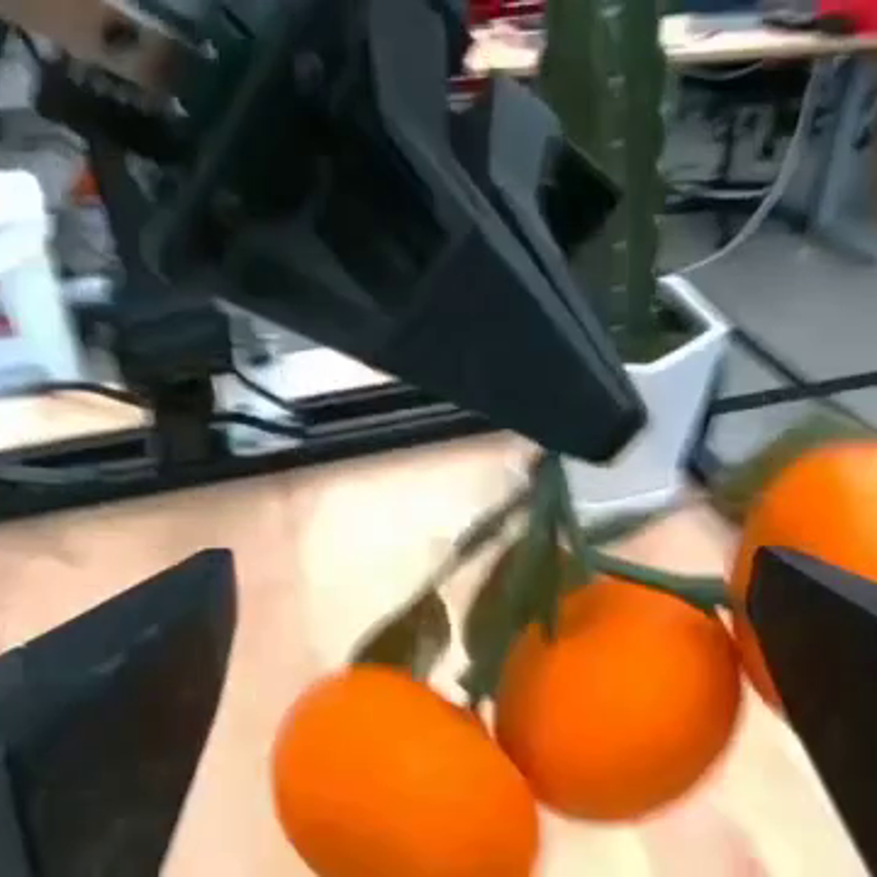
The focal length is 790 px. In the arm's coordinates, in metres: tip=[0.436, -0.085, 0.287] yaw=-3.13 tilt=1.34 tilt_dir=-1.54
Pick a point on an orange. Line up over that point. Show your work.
Orange: pixel (619, 695)
Spot straight below the gripper: (494, 701)
Offset right in the picture ≈ 0.019 m
Offset up in the picture ≈ -0.003 m
Picture right, in the arm's axes = (cos(yaw), sin(yaw)) = (cos(-3.13), sin(-3.13)) = (-1.000, -0.012)
Picture up, in the arm's axes = (-sin(yaw), cos(yaw)) = (0.012, -1.000)
Move = offset right × picture right + offset up × picture up = 0.019 × (-1.000, -0.012) + (-0.003) × (0.012, -1.000) = (-0.019, 0.003) m
Target = tip + move = (0.436, -0.085) + (-0.019, 0.003) = (0.417, -0.082) m
Length of the move = √((-0.019)² + 0.003²) = 0.019 m
Lined up before moving (within 0.02 m)? 0.019 < 0.02, so yes
